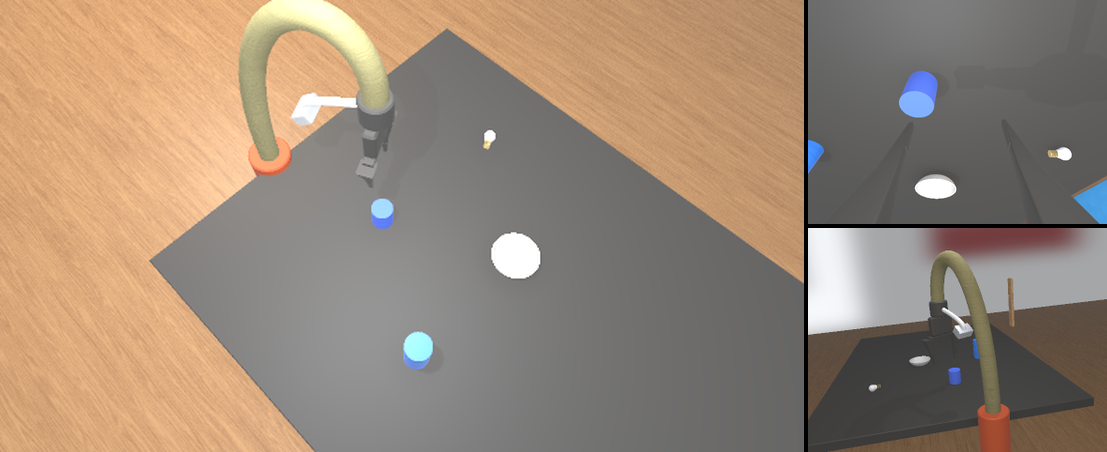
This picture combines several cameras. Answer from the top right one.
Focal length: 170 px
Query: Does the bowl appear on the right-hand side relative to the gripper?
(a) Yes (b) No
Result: (b)
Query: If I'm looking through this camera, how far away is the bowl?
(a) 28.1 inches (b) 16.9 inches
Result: (b)
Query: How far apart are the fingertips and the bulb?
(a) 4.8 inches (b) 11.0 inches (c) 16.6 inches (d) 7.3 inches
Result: (b)
